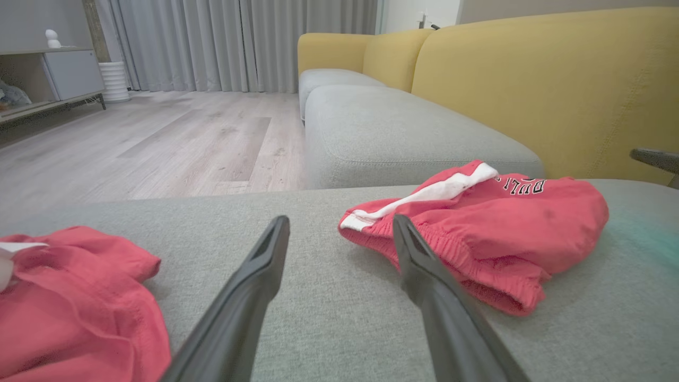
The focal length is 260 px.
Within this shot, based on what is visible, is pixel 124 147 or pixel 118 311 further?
pixel 124 147

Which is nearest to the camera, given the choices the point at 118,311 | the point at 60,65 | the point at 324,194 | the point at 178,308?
the point at 118,311

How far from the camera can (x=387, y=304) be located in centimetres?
17.6

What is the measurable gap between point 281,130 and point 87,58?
5.506 feet

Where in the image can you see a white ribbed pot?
[115, 82]

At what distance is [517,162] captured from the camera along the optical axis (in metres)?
0.602

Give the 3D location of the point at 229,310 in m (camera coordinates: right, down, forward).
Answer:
(-0.027, 0.026, 0.063)

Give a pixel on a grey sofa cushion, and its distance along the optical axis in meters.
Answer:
(328,339), 0.154 meters

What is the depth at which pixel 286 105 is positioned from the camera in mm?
2592

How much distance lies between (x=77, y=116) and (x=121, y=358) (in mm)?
2806

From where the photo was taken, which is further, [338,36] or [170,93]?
[170,93]

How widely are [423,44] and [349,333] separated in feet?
5.285

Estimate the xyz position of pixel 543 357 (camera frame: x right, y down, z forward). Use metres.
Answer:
(0.120, 0.091, 0.147)

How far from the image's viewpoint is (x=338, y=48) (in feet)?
8.125

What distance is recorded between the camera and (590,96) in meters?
0.560

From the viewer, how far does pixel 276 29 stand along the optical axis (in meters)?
2.978

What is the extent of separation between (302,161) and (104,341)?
4.193 ft

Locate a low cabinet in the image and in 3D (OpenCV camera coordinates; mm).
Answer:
(71, 74), at (-1971, -943, 1782)

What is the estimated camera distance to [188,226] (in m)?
0.256

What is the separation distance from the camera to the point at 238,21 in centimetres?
287.3
